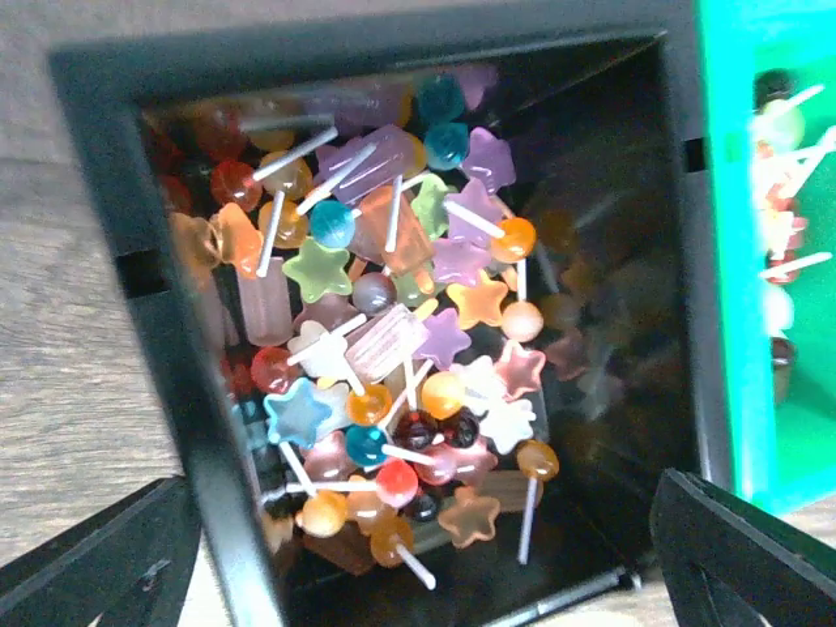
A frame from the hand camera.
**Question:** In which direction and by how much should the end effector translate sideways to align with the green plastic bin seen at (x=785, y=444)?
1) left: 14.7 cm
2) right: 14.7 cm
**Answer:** 2

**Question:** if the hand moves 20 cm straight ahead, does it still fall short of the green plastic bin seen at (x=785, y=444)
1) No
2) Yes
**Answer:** 1

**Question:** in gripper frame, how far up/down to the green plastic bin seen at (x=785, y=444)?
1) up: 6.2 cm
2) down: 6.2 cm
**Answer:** 2

